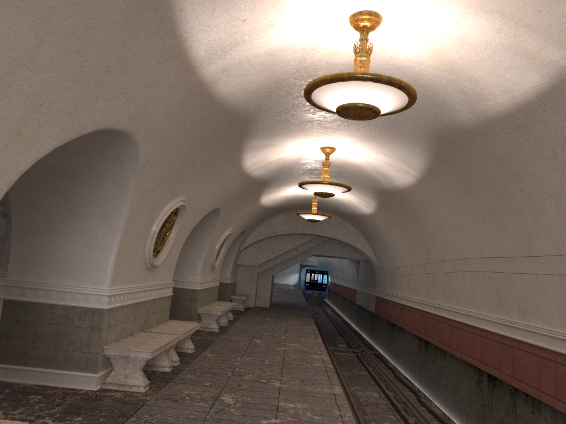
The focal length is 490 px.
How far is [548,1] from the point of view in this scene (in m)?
3.56

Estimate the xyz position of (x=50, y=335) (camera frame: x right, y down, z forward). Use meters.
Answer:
(-2.86, 1.52, 6.03)

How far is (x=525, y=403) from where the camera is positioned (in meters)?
6.90

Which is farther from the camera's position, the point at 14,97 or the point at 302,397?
the point at 302,397

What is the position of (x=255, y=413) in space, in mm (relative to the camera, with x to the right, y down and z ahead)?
(-312, 2304, 5591)

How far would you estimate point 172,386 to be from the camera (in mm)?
6463

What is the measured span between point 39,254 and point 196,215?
354 cm

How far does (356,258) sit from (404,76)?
52.9ft

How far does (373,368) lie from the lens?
14197mm

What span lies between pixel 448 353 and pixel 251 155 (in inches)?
233

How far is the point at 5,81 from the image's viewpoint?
9.89 feet

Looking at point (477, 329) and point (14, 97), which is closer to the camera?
point (14, 97)

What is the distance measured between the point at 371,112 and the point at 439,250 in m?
6.89

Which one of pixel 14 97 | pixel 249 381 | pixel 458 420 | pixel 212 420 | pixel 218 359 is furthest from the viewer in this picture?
pixel 458 420

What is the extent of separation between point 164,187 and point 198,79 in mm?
2251

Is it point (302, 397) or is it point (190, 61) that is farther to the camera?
point (302, 397)

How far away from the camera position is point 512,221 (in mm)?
6734

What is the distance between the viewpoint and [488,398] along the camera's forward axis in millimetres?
8133

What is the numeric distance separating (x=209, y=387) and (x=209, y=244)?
5.82 meters

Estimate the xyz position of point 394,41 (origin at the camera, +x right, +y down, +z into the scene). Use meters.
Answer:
(1.10, -1.69, 4.86)

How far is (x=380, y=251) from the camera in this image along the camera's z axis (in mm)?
17037

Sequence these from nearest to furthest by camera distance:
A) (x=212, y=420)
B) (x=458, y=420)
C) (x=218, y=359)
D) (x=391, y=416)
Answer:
(x=212, y=420) < (x=218, y=359) < (x=458, y=420) < (x=391, y=416)

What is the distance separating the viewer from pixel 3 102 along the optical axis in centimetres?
310
